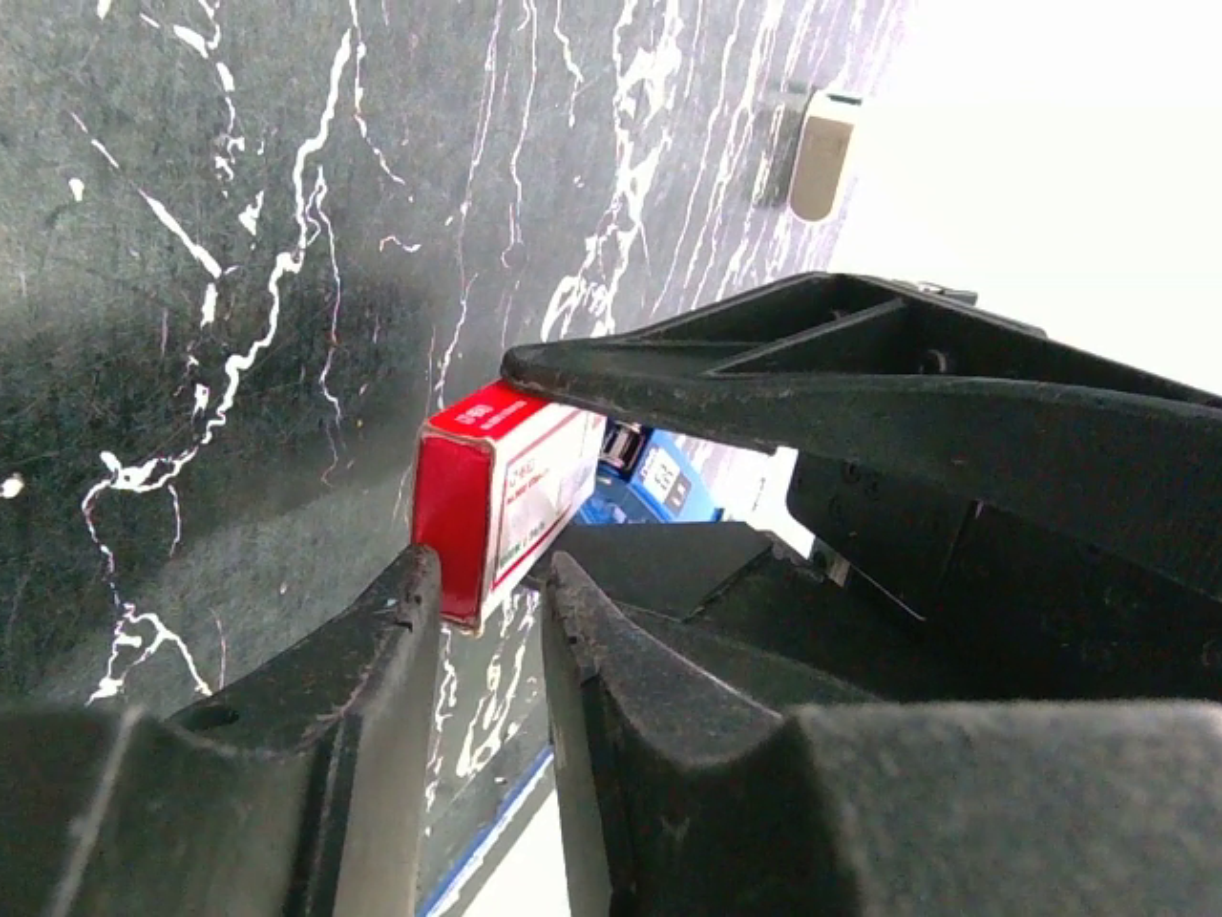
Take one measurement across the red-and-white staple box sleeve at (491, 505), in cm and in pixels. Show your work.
Physical span: about 4.4 cm
Opposite edges: (452, 624), (528, 395)
Apparent span = sqrt((528 - 452)^2 + (624 - 395)^2) = 241 px
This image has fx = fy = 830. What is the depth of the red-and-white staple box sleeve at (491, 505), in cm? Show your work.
Depth = focal length * physical span / apparent span = 830 * 4.4 / 241 = 15.2 cm
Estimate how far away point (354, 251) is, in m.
0.149
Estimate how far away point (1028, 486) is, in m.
0.122
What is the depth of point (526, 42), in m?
0.172
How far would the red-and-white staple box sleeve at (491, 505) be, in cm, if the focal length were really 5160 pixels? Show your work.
Depth = focal length * physical span / apparent span = 5160 * 4.4 / 241 = 94.2 cm
